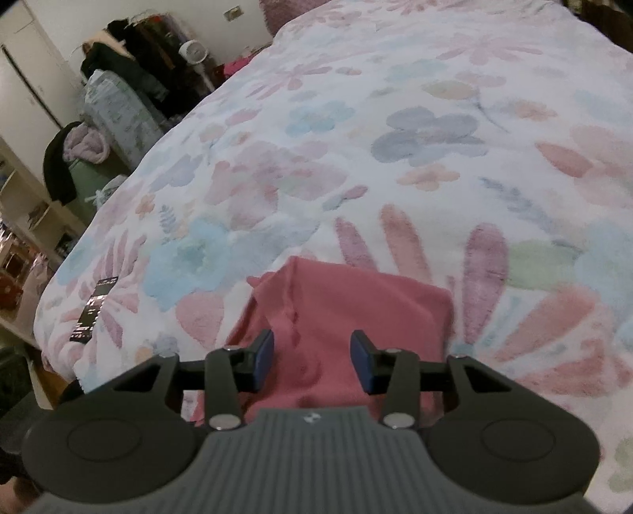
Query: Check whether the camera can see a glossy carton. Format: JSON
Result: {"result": false}
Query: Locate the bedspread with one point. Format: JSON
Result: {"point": [395, 138]}
